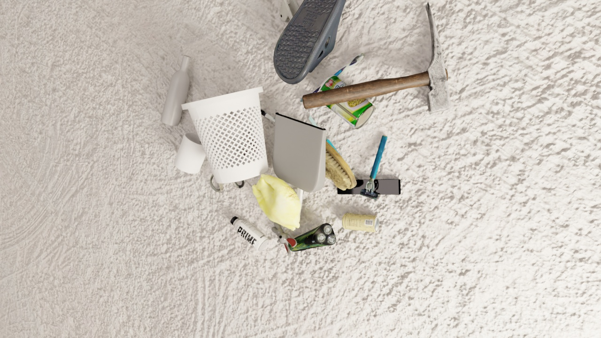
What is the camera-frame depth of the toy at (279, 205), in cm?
105.5
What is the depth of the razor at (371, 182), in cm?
96.2
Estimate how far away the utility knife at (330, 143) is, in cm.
102.2
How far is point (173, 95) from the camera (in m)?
1.18
